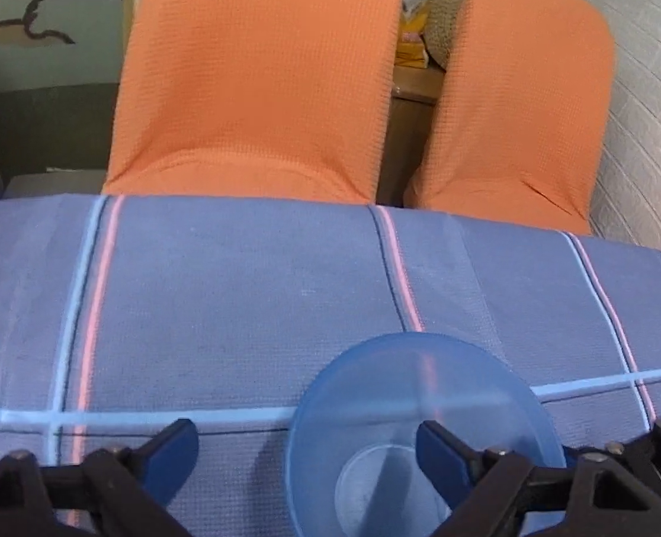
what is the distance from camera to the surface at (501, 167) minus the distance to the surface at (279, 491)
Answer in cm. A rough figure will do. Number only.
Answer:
60
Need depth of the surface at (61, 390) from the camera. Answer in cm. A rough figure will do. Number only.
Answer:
15
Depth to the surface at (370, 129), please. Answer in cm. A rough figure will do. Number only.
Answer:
60
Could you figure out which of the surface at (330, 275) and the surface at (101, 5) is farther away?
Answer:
surface at (101, 5)
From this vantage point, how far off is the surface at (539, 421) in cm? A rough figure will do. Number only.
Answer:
14
